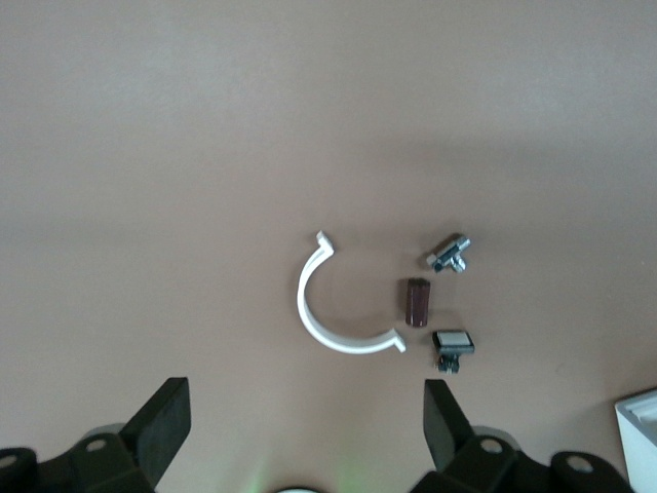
Estimate the camera's range to point (21,44). Give it in centimetres. A rough figure will do. Just the number. 43
Point to a white clip. (321,334)
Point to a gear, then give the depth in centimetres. Not in frame
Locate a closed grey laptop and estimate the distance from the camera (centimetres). No closed grey laptop visible
From the camera's point of view, which is nearer: point (322,306) or point (224,137)? point (224,137)
